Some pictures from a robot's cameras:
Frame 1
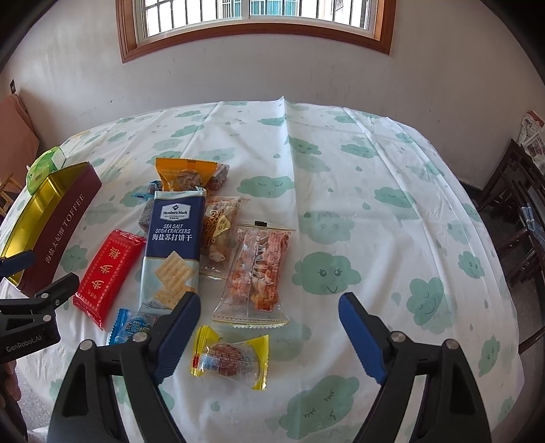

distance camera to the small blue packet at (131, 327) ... 13.2 centimetres
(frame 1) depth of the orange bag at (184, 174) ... 21.1 centimetres
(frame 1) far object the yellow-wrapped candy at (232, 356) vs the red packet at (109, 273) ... The red packet
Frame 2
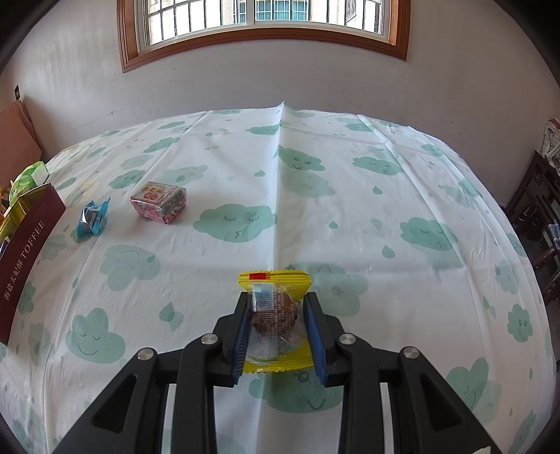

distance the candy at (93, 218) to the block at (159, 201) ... 8.5 centimetres
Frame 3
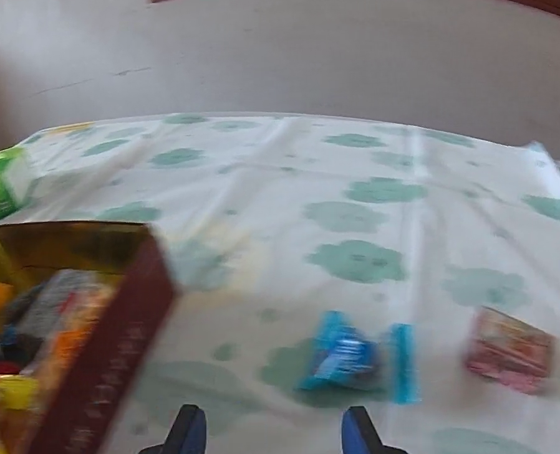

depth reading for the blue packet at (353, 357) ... 16.8 centimetres
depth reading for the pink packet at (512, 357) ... 15.9 centimetres
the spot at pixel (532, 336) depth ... 16.8 centimetres
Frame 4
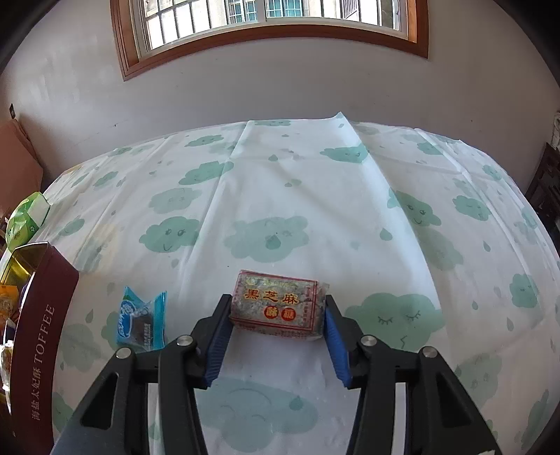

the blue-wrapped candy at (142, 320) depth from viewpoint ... 10.4 centimetres
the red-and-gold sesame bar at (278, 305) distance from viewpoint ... 10.6 centimetres
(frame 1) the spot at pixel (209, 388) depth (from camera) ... 12.6 centimetres
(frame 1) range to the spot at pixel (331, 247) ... 20.6 centimetres
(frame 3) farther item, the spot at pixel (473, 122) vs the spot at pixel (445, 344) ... The spot at pixel (473, 122)
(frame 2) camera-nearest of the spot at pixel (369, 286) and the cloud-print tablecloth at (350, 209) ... The spot at pixel (369, 286)
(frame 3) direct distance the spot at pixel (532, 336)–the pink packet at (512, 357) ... 2.2 centimetres
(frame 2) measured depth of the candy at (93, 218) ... 15.7 centimetres
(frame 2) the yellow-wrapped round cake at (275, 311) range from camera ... 10.2 centimetres
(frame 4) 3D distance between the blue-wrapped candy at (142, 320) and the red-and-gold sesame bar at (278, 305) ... 8.2 centimetres
